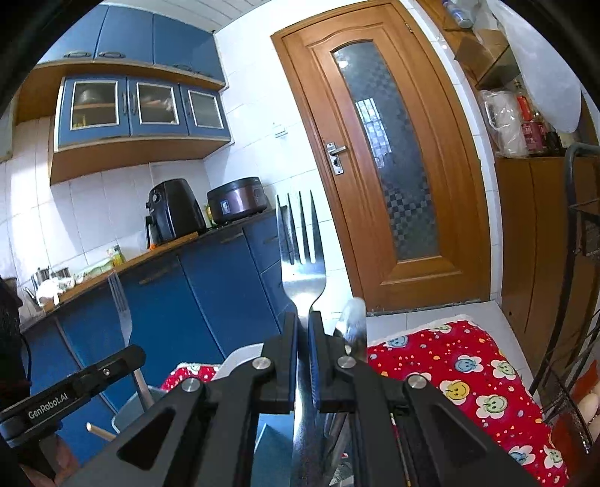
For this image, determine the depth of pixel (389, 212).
113.5 centimetres
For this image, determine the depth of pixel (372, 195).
113.6 centimetres
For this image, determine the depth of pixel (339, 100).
100.2 centimetres
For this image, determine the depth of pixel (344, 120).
103.8 centimetres
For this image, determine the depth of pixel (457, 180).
91.4 centimetres
